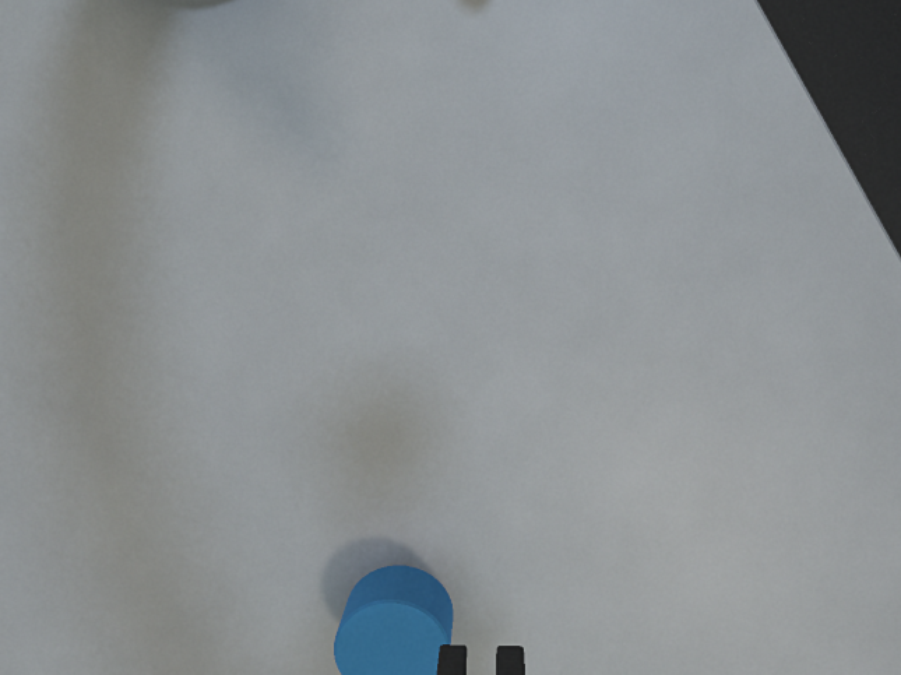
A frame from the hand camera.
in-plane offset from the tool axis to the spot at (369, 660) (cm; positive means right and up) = (-5.8, -12.0)
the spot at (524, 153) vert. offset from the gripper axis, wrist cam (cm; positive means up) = 12.2
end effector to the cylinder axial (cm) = 15.2
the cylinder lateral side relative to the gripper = left
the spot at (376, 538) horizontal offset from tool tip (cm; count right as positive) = -5.8
